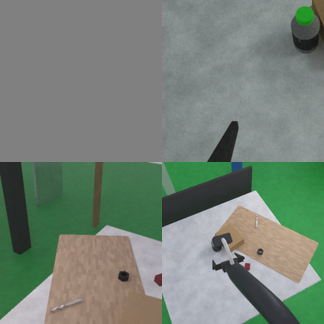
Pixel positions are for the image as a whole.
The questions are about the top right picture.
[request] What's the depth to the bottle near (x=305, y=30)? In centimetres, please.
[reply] 32.7 cm
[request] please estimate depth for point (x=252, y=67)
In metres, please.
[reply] 0.432 m
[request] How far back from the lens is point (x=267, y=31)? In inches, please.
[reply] 17.5 in
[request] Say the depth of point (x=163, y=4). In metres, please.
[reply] 0.556 m
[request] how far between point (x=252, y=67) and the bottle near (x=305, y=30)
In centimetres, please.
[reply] 14.7 cm
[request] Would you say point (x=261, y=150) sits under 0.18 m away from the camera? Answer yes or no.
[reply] No
